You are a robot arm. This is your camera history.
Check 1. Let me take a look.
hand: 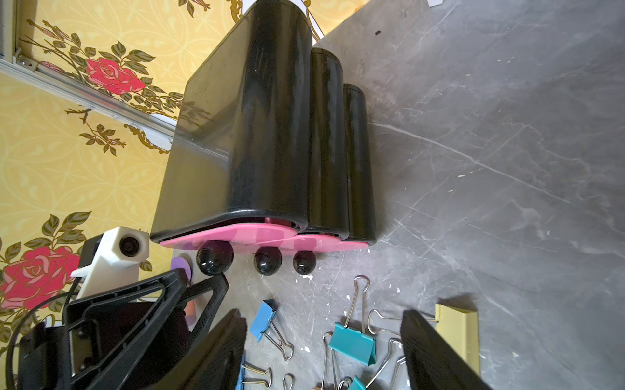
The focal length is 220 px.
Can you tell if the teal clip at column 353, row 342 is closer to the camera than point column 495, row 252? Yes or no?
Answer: No.
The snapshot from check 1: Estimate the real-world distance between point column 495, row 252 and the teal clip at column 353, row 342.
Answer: 16.5 cm.
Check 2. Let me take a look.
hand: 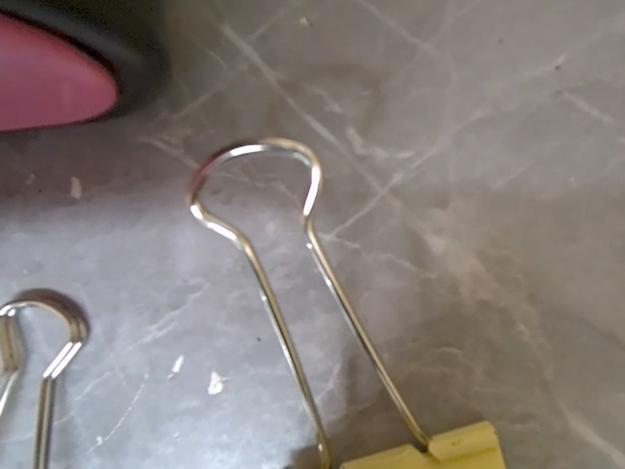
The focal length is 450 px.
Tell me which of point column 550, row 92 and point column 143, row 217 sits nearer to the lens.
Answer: Point column 550, row 92.
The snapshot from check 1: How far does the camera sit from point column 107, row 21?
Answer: 44.0 cm.
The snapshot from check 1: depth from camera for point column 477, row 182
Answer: 22.1 cm.
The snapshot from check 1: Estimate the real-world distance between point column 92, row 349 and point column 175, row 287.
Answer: 6.1 cm.
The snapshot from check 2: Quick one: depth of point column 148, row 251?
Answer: 11.2 cm.
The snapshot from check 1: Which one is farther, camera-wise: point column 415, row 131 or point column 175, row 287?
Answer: Point column 415, row 131.
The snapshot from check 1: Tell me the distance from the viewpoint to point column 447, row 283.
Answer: 21.6 cm.
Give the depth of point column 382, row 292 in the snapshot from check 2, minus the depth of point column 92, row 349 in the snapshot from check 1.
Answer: -5.4 cm.
